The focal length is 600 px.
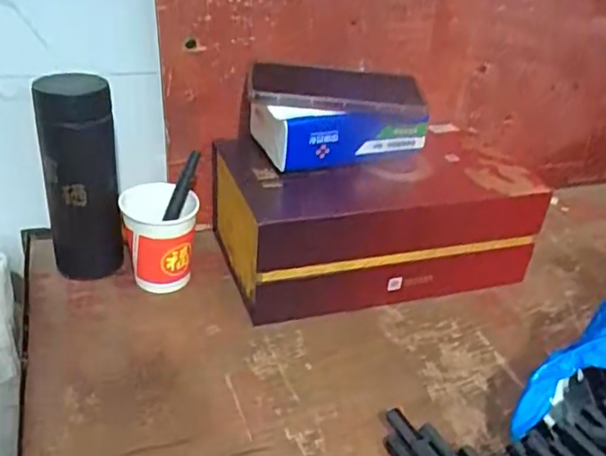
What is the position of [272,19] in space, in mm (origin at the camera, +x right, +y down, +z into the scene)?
(-30, -201, 579)

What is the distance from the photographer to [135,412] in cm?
44.5

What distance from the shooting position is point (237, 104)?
0.659m

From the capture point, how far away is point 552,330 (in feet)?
1.885

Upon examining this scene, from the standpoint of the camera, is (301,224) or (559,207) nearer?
(301,224)

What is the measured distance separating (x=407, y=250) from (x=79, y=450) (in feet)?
1.040

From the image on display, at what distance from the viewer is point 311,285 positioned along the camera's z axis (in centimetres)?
54.1

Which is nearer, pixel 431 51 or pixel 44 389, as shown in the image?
pixel 44 389

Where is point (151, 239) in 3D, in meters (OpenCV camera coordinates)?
(-0.135, 0.011, 0.533)

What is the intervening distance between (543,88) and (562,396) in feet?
1.381

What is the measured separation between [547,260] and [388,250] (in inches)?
9.01

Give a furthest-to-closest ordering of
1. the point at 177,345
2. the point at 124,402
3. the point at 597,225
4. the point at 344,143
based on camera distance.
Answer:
the point at 597,225
the point at 344,143
the point at 177,345
the point at 124,402

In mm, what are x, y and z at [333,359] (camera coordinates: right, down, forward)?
(26, 112, 509)

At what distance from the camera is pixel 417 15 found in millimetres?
655

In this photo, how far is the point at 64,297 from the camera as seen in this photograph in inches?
21.99

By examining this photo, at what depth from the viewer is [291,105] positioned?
53.8 cm

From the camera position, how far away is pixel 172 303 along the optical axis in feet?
1.864

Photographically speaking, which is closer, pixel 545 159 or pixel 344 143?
pixel 344 143

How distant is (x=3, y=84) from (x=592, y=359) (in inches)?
21.11

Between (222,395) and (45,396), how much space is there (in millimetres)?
131

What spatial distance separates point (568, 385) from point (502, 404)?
0.055 m

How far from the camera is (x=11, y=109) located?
1.830 feet

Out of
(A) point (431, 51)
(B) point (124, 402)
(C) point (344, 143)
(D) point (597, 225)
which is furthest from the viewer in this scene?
(D) point (597, 225)
